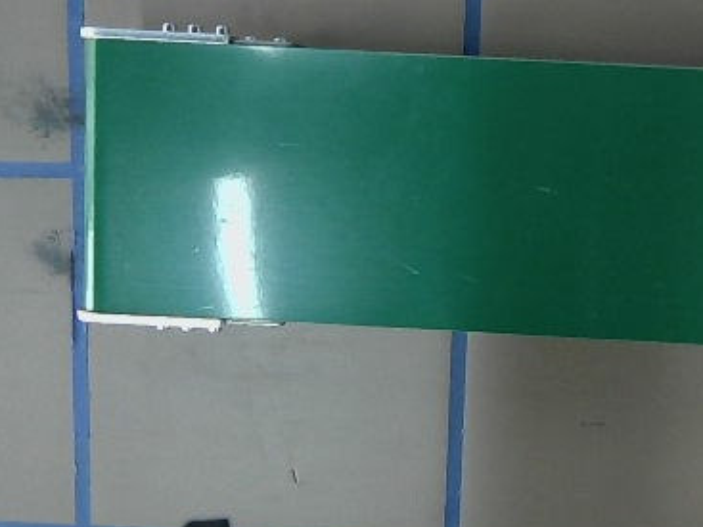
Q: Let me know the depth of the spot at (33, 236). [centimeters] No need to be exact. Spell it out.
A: fifty-eight centimetres
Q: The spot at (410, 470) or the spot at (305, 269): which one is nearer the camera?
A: the spot at (305, 269)
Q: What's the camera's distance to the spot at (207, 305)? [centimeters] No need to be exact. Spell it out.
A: fifty centimetres
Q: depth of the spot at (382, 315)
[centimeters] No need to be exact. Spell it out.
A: forty-nine centimetres
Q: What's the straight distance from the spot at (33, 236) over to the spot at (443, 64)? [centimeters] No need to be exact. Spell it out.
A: twenty-nine centimetres
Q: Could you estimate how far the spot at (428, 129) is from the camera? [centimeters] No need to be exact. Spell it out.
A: forty-seven centimetres
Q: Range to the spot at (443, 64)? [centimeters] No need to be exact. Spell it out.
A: forty-seven centimetres
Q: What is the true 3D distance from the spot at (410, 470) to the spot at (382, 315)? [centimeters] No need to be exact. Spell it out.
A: fourteen centimetres
